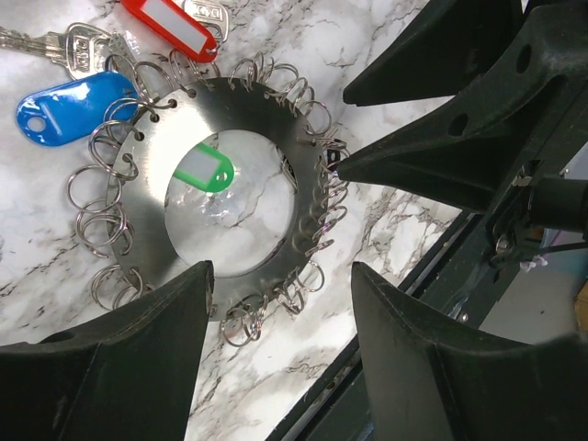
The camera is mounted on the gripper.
To slip past the blue tag at (69,108) without contact, should the gripper travel along the right or left part of the frame?
=> Right
Of the gripper's left or right sides in the wrist camera view, which one has the blue tag at (69,108)?
=> Left
